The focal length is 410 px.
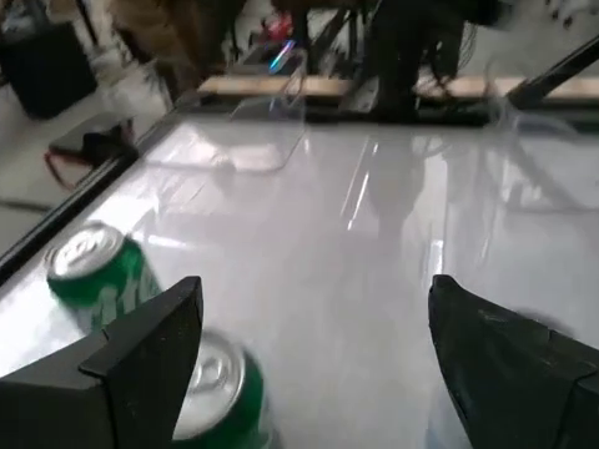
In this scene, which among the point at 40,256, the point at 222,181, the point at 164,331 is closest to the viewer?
the point at 164,331

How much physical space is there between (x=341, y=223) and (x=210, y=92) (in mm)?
456

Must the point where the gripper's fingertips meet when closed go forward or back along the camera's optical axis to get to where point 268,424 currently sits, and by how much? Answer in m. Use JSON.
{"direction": "forward", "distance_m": 0.101}

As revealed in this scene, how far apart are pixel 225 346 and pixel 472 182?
1.298ft

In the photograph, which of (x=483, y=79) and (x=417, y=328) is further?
(x=483, y=79)

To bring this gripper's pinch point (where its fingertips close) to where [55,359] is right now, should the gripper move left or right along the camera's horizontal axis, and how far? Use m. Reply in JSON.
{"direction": "left", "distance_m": 0.043}

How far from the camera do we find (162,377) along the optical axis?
0.252 ft

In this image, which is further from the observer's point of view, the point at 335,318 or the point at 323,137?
the point at 323,137

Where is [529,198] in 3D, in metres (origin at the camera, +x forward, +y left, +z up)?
(0.456, -0.254, 0.028)

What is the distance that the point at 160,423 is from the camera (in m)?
0.077

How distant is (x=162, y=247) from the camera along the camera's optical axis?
0.457 m

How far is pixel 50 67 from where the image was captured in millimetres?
3328

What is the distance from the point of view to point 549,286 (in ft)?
1.190

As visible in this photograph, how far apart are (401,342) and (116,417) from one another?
0.995ft

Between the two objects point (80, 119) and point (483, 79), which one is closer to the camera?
point (483, 79)

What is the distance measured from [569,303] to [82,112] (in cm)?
386.5

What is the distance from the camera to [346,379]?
0.314 meters

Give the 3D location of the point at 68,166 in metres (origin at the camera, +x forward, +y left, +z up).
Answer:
(2.242, 1.322, 0.331)

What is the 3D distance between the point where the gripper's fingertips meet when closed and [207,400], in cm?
10.0

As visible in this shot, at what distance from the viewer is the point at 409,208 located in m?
0.465

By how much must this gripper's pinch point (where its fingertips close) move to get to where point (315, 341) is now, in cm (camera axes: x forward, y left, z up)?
(23.3, -0.8, -7.9)

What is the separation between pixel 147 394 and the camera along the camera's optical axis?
7.0 centimetres

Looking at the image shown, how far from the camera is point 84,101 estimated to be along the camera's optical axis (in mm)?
3629

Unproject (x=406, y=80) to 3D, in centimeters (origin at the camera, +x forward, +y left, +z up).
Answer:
(57.3, -14.9, 20.2)

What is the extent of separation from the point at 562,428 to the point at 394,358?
27.4 centimetres

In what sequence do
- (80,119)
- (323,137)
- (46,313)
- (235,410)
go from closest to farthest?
1. (235,410)
2. (46,313)
3. (323,137)
4. (80,119)

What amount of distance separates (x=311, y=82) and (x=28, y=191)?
2.489m
